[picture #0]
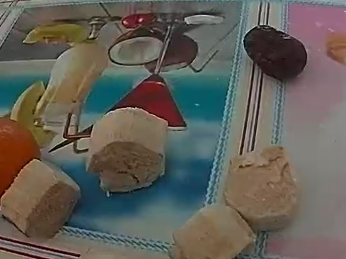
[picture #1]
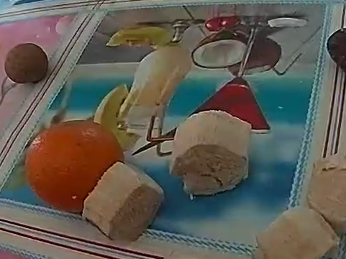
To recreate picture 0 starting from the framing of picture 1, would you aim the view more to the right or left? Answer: right
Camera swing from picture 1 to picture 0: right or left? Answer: right
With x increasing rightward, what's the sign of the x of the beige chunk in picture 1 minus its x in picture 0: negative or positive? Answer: positive
